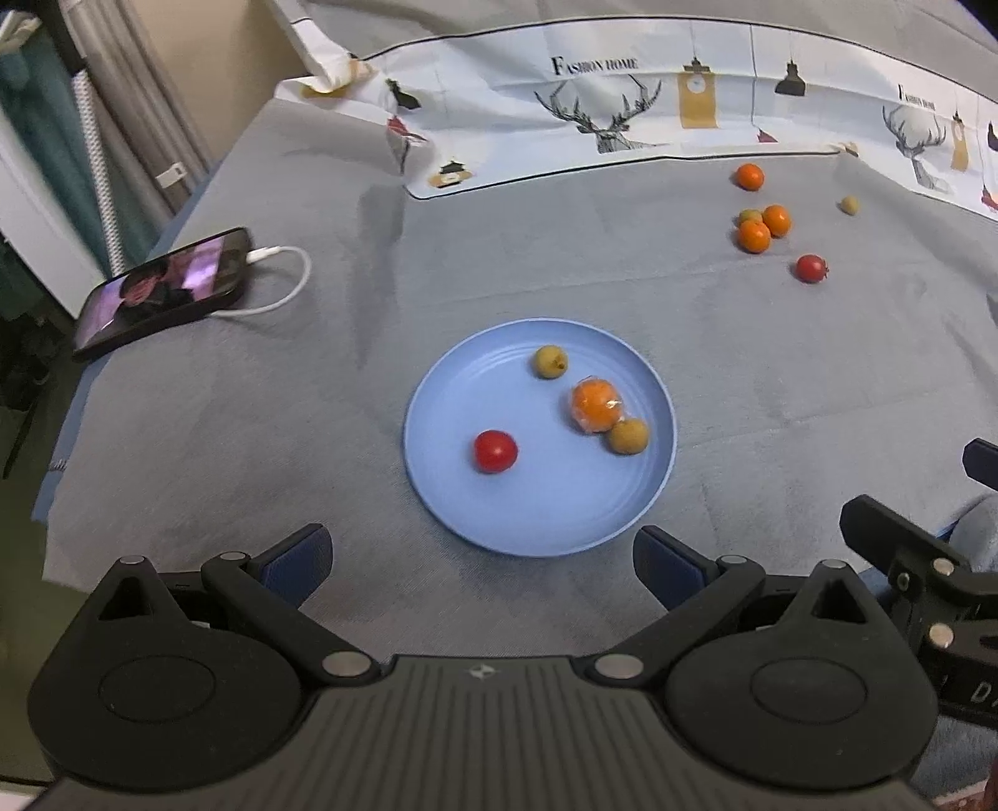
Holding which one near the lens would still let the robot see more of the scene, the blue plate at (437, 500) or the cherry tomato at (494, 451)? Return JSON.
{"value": "the cherry tomato"}
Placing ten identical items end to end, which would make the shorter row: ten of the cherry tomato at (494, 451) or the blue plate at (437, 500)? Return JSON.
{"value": "the cherry tomato"}
